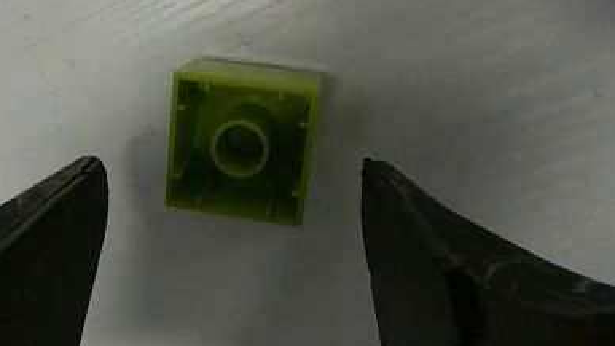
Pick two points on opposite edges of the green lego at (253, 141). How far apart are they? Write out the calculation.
True size ≈ 3.1 cm
Endpoints: (172, 131), (311, 149)
Size in the image = √((311 - 172)² + (149 - 131)²) = 140 px
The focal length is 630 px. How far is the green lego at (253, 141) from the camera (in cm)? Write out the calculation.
Distance from the camera = focal length × true size / size in the image = 630 × 3.1 / 140 = 13.9 cm
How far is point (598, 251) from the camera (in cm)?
15.3
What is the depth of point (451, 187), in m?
0.155
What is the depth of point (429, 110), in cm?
15.2
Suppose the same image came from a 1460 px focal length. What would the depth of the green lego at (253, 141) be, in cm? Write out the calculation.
Distance from the camera = focal length × true size / size in the image = 1460 × 3.1 / 140 = 32.3 cm
